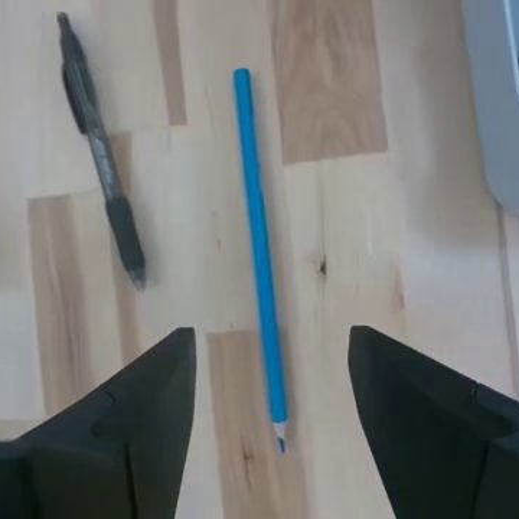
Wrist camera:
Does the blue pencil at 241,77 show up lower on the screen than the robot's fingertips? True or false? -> false
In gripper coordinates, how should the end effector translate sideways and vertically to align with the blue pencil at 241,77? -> 0.004 meters left, then 0.060 meters up
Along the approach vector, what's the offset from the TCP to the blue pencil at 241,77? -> around 0.136 meters
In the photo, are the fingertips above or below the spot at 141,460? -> above
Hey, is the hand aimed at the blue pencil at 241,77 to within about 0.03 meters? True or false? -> false
